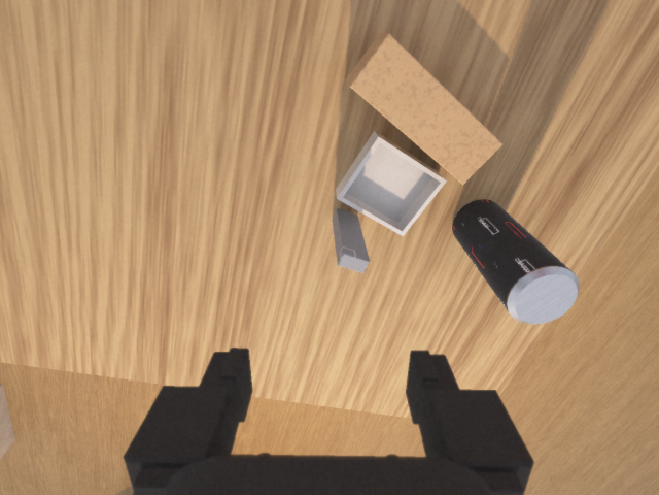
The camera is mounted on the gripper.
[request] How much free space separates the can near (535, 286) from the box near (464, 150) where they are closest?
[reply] ~42 millimeters
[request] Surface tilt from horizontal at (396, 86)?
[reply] ~0 degrees
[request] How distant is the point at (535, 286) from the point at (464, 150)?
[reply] ~121 millimeters
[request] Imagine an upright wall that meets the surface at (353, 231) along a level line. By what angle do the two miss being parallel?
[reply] ~0 degrees
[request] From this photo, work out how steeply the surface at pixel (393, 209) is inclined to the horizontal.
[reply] ~0 degrees
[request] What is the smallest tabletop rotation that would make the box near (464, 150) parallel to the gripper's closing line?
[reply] ~38 degrees
